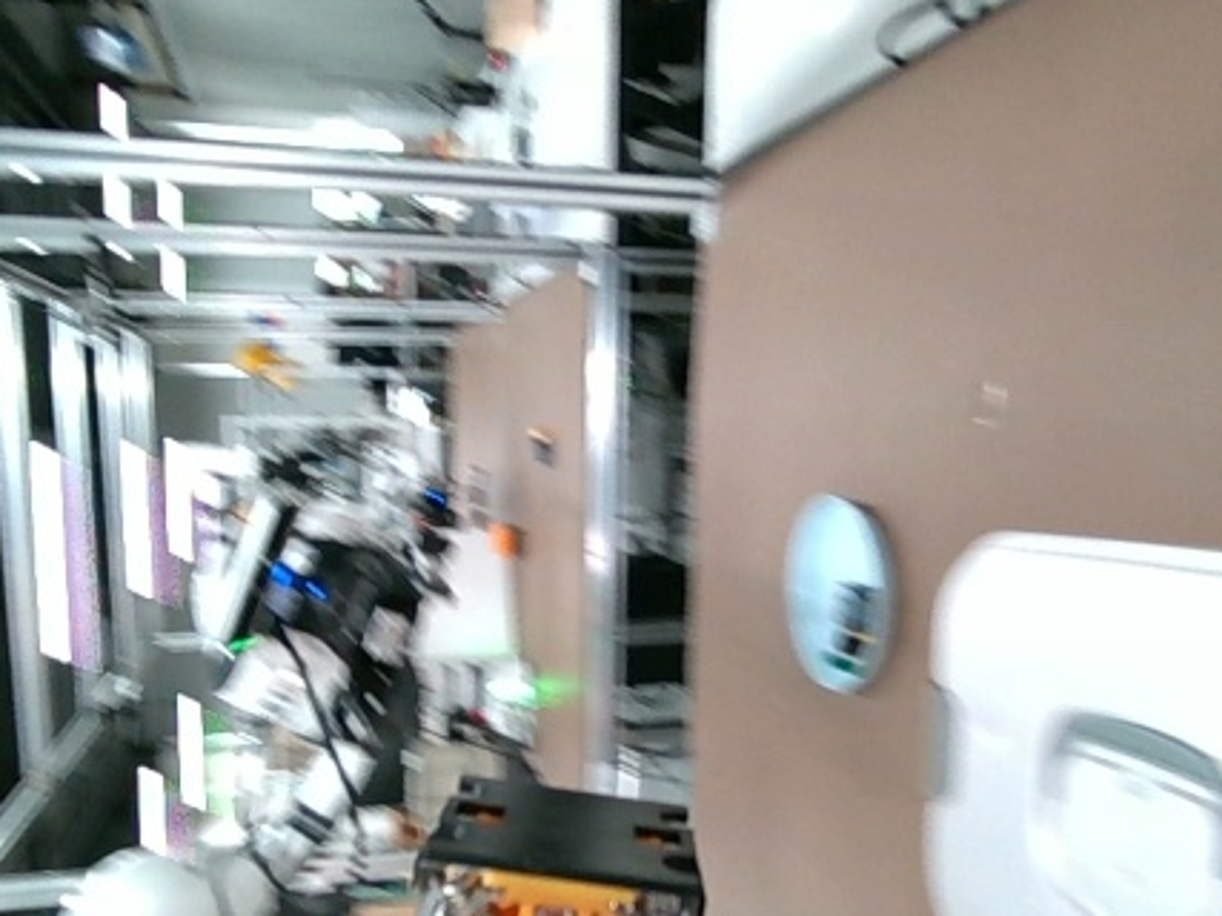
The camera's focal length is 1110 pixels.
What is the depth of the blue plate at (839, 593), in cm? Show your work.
Physical size ≈ 18.1 cm
Edges: (841, 499), (841, 691)
Size in pixels = 691 - 499 = 192 px
Depth = focal length × physical size / size in pixels = 1110 × 18.1 / 192 = 104.6 cm
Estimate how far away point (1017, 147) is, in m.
0.789
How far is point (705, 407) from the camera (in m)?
1.459
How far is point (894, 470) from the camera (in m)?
0.972
